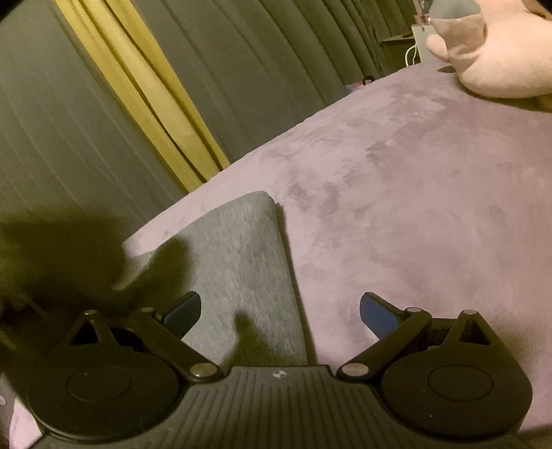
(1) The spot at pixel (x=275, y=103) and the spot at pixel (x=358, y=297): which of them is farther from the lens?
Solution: the spot at pixel (x=275, y=103)
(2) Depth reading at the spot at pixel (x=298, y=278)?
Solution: around 24.0 centimetres
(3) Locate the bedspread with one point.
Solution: (x=414, y=190)
